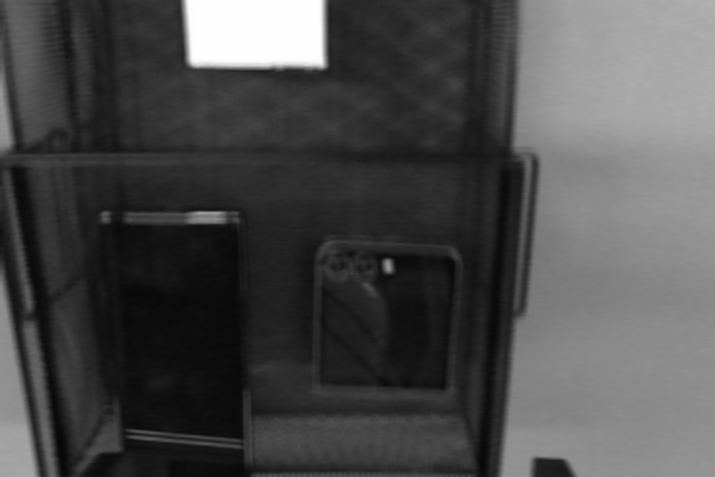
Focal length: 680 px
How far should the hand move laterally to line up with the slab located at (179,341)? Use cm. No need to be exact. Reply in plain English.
My estimate is 10 cm left.

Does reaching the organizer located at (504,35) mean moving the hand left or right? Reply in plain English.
right

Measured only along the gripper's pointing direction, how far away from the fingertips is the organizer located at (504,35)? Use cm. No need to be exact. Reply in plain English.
Something like 20 cm.

